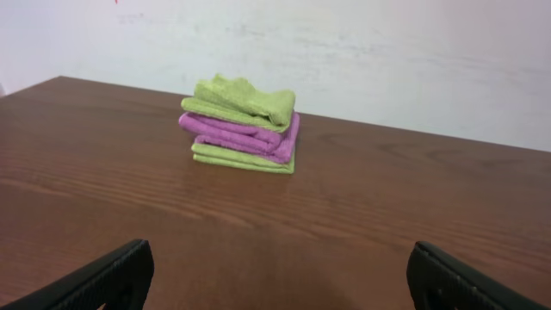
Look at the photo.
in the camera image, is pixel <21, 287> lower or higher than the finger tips lower
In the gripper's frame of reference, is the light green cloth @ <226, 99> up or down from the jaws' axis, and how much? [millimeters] down: 29
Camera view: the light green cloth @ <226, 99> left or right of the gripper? left
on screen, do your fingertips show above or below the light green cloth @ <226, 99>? below
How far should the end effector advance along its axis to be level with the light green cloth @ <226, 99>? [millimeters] 311
